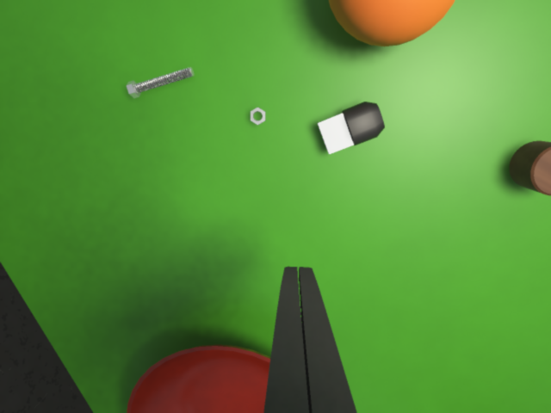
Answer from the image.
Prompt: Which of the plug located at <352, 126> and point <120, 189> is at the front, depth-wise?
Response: the plug located at <352, 126>

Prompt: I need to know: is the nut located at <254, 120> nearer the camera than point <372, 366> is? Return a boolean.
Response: true

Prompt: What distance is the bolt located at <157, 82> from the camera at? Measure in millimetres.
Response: roughly 228 millimeters

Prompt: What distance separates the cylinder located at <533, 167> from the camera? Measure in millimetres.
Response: roughly 203 millimeters

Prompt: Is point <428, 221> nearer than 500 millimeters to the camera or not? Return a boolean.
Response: true

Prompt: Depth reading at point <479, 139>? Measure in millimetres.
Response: roughly 225 millimeters

